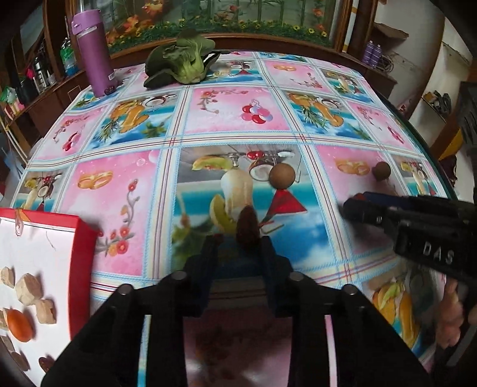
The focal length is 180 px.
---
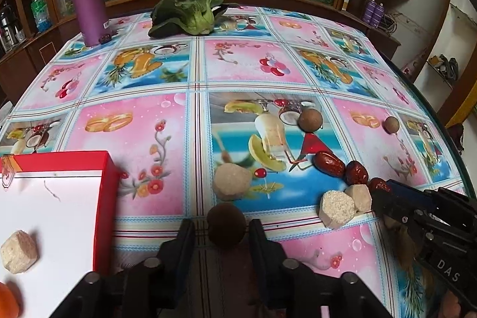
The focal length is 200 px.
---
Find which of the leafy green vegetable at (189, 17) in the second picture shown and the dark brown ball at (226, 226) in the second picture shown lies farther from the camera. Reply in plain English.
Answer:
For the leafy green vegetable at (189, 17) in the second picture shown versus the dark brown ball at (226, 226) in the second picture shown, the deeper object is the leafy green vegetable.
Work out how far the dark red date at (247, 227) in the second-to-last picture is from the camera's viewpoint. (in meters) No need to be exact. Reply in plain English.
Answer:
The dark red date at (247, 227) in the second-to-last picture appears at a camera distance of 0.13 m.
